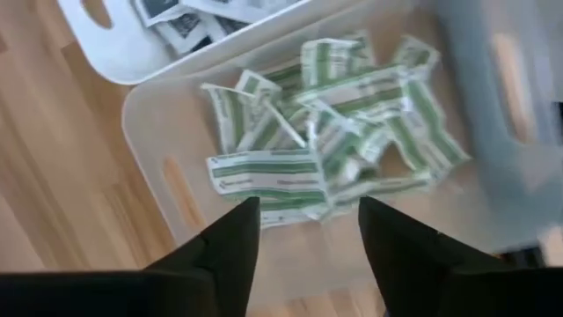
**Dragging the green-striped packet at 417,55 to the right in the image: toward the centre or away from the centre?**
away from the centre

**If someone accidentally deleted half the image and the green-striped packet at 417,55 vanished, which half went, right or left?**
right

